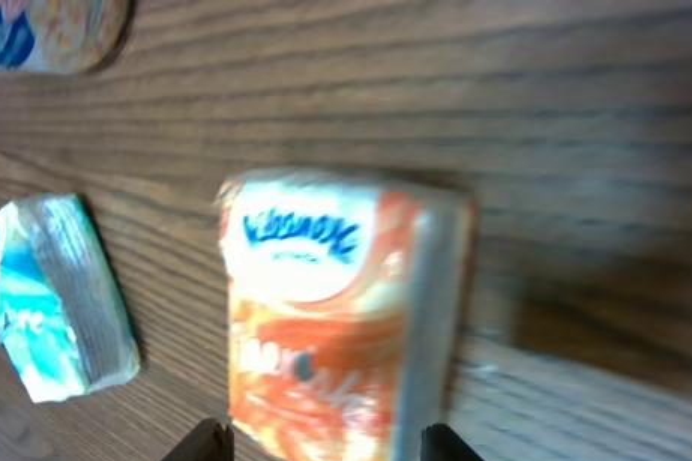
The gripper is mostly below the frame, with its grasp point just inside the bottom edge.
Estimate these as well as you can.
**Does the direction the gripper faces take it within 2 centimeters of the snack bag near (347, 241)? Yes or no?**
No.

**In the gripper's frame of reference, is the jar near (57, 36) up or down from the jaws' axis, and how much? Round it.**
For the arm to point straight at the jar near (57, 36), its up/down shift in gripper coordinates is 7 centimeters up.

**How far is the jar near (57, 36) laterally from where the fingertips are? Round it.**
8 centimeters left to line up with the jar near (57, 36).

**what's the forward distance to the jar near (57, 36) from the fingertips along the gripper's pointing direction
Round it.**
8 centimeters forward.

